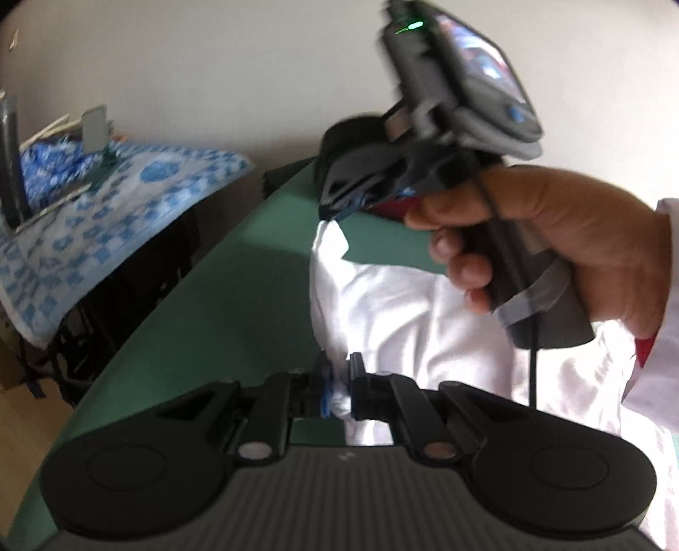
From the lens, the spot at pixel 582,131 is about 15.7 inches away.
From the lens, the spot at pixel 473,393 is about 3.3 inches away.
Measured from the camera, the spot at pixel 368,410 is 3.7 inches away.
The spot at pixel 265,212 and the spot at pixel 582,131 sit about 21.8 inches from each other.
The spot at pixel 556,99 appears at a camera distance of 15.1 inches.
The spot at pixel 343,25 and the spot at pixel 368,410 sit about 21.8 inches from each other.
